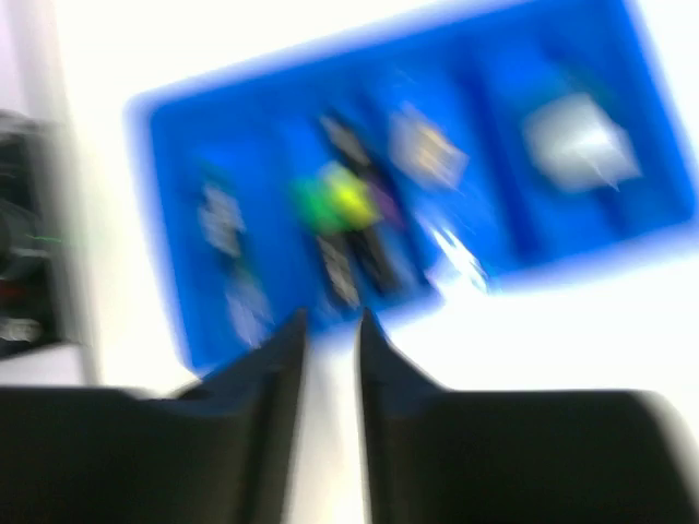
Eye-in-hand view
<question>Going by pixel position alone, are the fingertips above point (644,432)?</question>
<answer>yes</answer>
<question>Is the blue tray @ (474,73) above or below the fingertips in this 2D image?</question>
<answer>above</answer>
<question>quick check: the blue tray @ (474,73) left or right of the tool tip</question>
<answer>right</answer>
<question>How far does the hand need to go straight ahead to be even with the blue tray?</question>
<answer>27.0 cm</answer>
